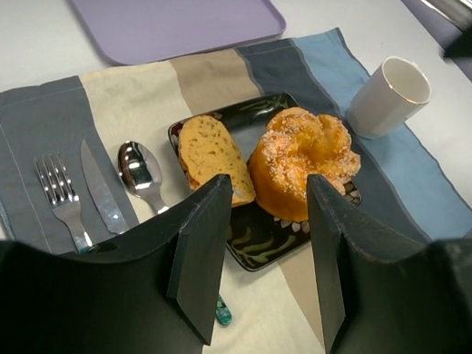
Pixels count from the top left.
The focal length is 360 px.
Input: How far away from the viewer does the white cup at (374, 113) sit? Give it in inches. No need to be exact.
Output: 20 inches
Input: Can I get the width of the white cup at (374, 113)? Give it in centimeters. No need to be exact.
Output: 8 centimeters
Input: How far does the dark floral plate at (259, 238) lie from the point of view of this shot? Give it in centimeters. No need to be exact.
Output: 39 centimeters
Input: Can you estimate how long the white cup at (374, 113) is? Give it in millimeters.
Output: 124 millimeters
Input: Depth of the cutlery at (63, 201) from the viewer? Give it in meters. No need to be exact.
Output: 0.34 meters
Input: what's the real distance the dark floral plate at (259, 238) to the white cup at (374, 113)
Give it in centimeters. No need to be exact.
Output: 24 centimeters
